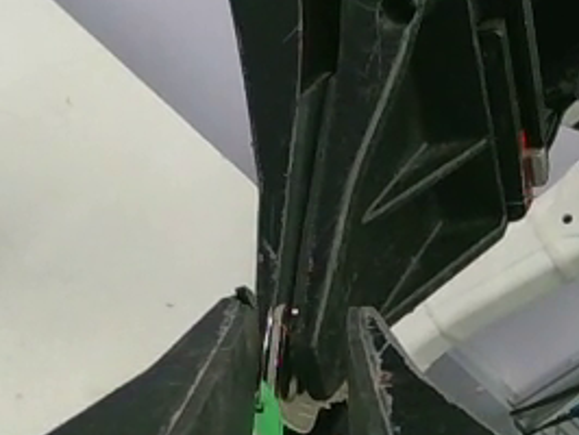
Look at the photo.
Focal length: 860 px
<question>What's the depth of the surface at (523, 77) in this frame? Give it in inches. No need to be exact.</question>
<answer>Its depth is about 8 inches.</answer>
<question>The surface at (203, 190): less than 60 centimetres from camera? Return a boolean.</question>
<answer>False</answer>
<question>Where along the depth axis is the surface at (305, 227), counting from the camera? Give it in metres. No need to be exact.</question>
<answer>0.17 metres, roughly.</answer>
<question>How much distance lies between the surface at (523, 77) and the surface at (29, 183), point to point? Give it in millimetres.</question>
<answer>approx 553 millimetres</answer>
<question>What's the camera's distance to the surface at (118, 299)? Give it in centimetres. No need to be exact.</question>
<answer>Its depth is about 68 centimetres.</answer>
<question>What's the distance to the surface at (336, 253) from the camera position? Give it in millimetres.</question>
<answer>Its depth is about 168 millimetres.</answer>
